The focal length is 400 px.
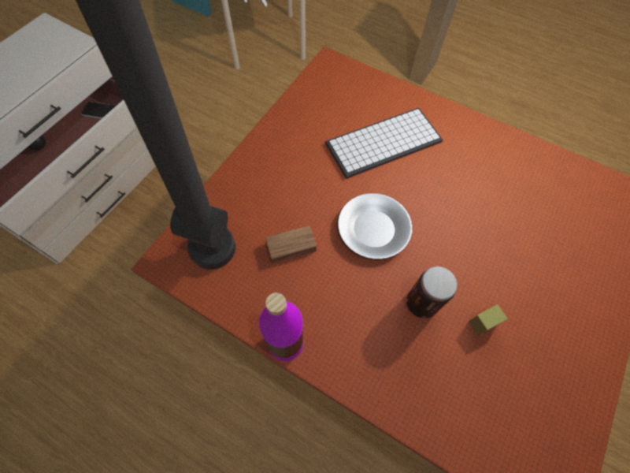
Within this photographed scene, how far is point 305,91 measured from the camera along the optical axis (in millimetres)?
1197

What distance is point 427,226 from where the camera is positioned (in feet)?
3.284

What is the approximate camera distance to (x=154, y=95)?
522 mm

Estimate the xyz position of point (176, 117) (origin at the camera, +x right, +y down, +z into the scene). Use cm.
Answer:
(-20.0, -17.3, 58.0)

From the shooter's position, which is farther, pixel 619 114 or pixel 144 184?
pixel 619 114

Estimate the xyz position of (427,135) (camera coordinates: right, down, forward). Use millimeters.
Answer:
(311, -280, 1108)

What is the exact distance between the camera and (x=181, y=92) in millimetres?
2172

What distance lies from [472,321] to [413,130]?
54.1cm

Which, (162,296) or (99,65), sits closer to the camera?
(99,65)

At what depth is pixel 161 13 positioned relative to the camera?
2.456 m

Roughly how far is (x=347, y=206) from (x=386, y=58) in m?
1.659

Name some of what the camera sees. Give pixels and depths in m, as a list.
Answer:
- block (487, 319): 0.844 m
- jar (431, 292): 0.781 m
- plate (375, 225): 0.995 m
- bottle (282, 328): 0.659 m

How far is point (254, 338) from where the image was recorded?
87.2cm

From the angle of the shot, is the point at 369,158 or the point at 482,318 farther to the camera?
the point at 369,158

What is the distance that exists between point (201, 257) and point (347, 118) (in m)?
0.574

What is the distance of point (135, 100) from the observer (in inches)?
20.41

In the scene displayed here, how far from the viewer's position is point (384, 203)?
1.011 meters

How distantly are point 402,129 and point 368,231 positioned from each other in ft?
1.087
